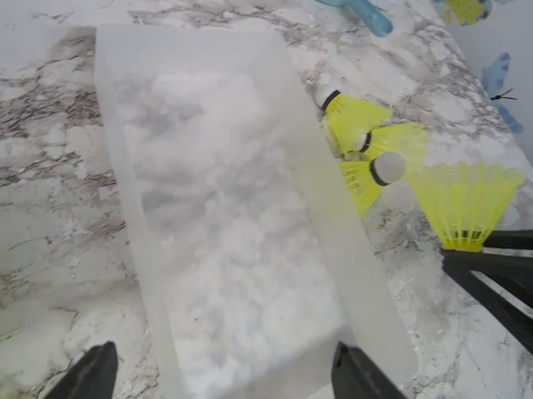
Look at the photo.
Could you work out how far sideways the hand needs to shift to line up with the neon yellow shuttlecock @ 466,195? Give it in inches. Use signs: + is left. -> -6.5
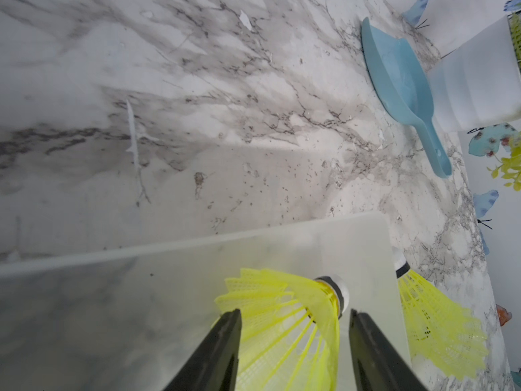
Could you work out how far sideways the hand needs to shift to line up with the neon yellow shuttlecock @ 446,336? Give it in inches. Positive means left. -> -5.2
